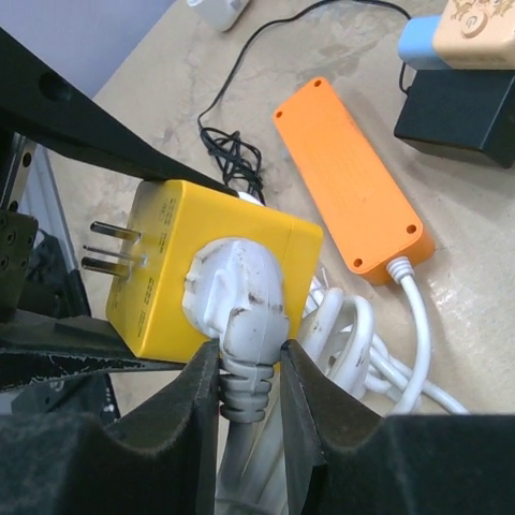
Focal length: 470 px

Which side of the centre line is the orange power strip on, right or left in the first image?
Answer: right
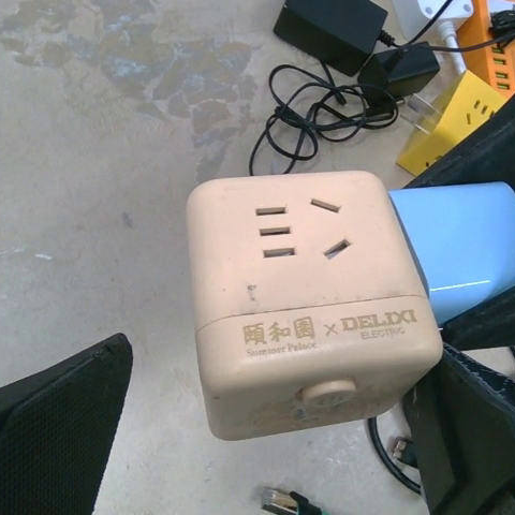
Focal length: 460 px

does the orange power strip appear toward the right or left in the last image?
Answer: right
